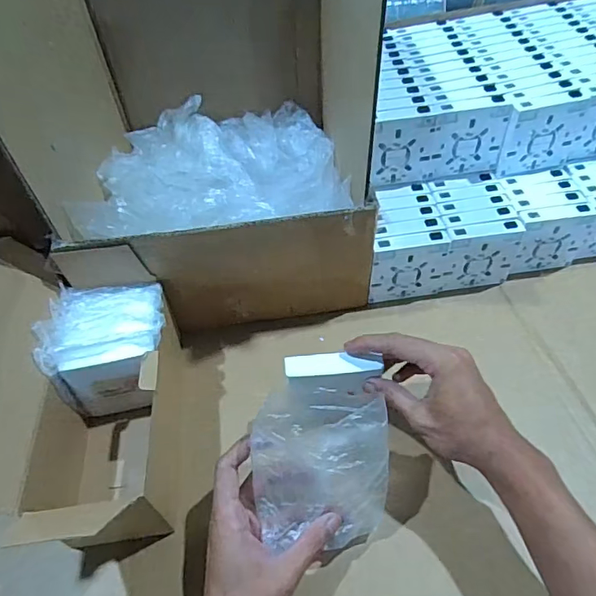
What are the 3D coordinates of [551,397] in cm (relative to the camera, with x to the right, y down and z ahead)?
(25.8, 10.1, 48.8)

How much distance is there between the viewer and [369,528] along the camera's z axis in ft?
1.285

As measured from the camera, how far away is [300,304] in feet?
1.793

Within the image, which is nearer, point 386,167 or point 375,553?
point 375,553

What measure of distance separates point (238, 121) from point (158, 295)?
0.985 feet

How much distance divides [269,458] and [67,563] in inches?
7.66

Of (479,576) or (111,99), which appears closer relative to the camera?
(479,576)

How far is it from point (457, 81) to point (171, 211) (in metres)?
0.363

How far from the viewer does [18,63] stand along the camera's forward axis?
38.8 cm

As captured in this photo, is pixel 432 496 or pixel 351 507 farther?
pixel 432 496

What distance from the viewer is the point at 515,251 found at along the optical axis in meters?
0.555

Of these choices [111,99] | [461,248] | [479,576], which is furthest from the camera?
[111,99]

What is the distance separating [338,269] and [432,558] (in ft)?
0.926

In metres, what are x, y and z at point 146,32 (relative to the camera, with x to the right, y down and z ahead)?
(-0.184, -0.322, 0.582)

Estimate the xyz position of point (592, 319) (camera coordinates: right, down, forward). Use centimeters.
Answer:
(33.0, 2.4, 53.9)

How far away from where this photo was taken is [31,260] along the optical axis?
456 mm

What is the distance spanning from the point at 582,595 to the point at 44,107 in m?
0.556

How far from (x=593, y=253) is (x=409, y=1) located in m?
2.067

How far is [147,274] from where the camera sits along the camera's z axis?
47.5cm

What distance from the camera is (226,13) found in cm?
57.5

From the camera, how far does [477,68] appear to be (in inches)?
22.68

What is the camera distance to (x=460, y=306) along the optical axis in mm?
568

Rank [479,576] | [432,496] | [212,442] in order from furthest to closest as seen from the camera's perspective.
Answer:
[212,442], [432,496], [479,576]
